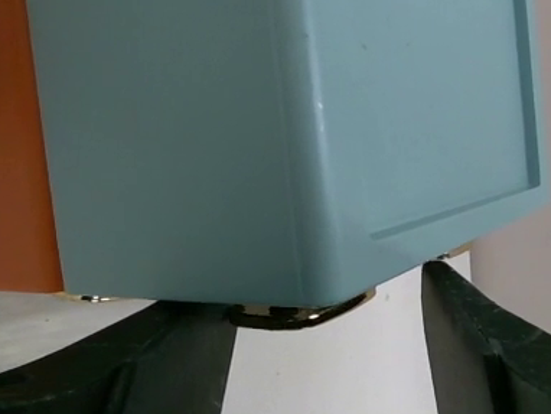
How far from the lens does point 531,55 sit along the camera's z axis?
191 mm

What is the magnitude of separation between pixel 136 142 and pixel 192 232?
20mm

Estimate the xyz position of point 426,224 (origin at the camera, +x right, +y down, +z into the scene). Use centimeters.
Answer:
(3.2, 0.4, 11.6)

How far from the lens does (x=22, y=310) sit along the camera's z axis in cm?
20.3

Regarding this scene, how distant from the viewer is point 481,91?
5.94 inches

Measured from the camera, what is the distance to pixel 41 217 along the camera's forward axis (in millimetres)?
129

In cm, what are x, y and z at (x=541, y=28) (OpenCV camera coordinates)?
(25.3, -17.1, 50.9)

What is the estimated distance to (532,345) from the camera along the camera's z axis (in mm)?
82

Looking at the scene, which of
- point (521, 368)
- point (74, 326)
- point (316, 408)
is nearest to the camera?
point (521, 368)

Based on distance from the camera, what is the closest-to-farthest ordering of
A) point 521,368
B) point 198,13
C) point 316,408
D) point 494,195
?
point 521,368
point 198,13
point 494,195
point 316,408

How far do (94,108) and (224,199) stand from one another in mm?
36

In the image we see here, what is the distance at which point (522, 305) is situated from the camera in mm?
526

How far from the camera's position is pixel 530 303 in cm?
52.1

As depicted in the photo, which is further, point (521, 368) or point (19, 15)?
point (19, 15)

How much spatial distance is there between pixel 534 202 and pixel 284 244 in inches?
5.23

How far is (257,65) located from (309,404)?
275mm

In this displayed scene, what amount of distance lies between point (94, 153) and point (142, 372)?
0.05 metres

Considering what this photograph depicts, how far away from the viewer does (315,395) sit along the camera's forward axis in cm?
33.0

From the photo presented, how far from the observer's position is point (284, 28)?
85 millimetres

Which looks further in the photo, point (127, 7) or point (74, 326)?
point (74, 326)

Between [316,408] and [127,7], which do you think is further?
[316,408]

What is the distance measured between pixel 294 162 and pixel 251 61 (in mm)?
17

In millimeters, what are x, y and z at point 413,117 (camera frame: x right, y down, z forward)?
(28, -18, 114)
